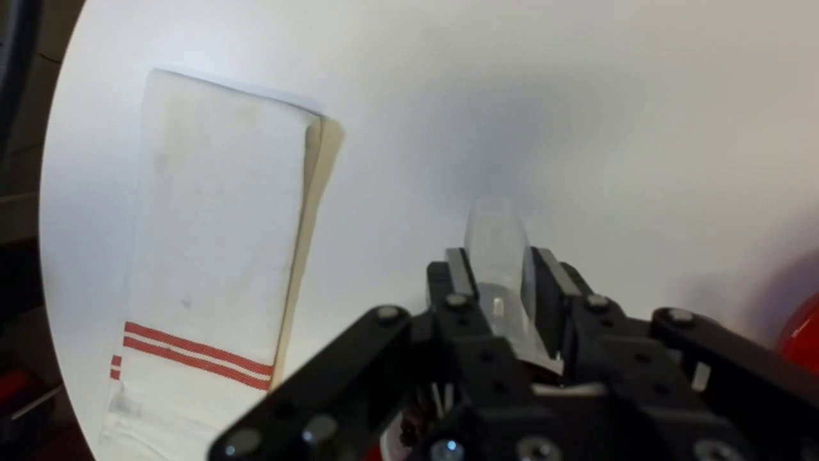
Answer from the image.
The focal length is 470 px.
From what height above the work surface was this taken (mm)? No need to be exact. 361 millimeters
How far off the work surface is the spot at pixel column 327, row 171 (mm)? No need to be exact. 0 millimeters
